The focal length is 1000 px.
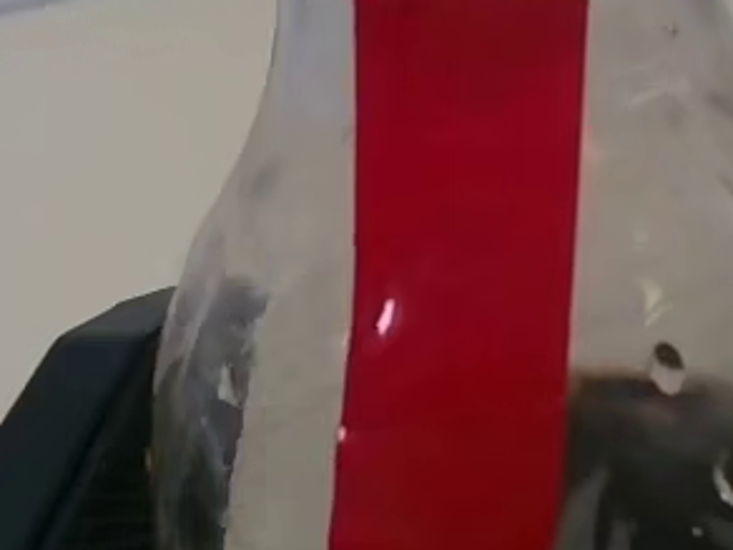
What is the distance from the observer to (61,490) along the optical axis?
68mm

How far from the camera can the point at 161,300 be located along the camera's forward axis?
84mm

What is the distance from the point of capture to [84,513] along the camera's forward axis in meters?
0.068

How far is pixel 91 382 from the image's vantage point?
0.076 m

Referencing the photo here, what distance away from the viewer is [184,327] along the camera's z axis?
79 mm

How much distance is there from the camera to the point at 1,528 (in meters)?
0.065

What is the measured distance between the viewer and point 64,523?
6.6cm
